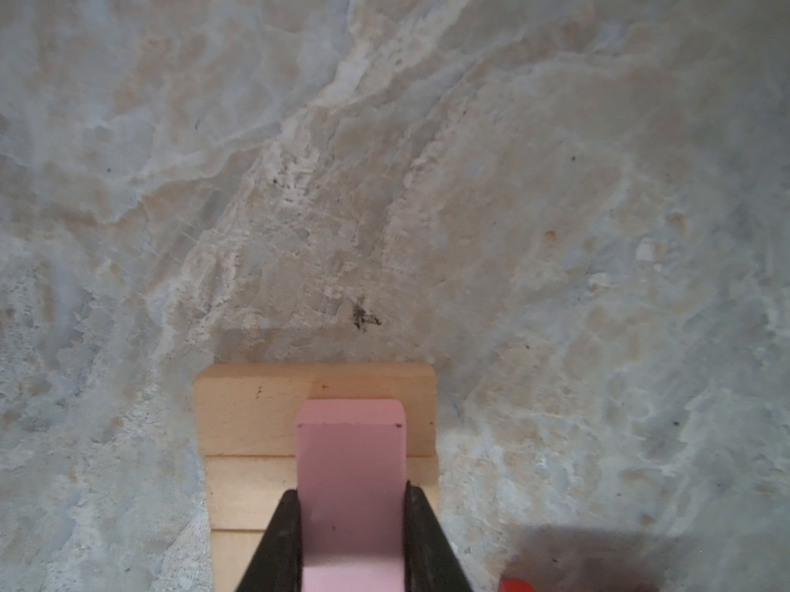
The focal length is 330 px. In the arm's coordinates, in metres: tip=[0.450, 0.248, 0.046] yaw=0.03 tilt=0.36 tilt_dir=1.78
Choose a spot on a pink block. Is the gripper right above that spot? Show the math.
Pink block: at (351, 445)
Spot straight below the gripper: (352, 507)
Error right in the picture ≈ 0.000 m
Error up in the picture ≈ 0.019 m
Picture right, in the arm's axes = (cos(yaw), sin(yaw)) = (cos(0.03), sin(0.03)) = (1.000, 0.030)
Picture up, in the arm's axes = (-sin(yaw), cos(yaw)) = (-0.030, 1.000)
Move = error right × picture right + error up × picture up = 0.000 × (1.000, 0.030) + 0.019 × (-0.030, 1.000) = (-0.001, 0.019) m
Target = tip + move = (0.450, 0.248) + (-0.001, 0.019) = (0.449, 0.267) m
Distance to move = √((-0.001)² + 0.019²) = 0.019 m
Lined up (within 0.02 m)? 0.019 < 0.02, so yes
